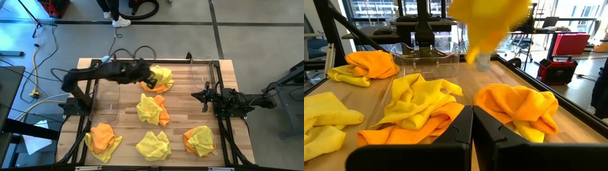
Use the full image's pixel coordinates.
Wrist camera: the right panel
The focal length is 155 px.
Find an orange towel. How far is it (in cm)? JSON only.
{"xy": [517, 107], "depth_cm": 33.3}
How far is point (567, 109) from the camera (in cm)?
41.1
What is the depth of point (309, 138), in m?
0.282
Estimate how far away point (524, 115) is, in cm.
31.0
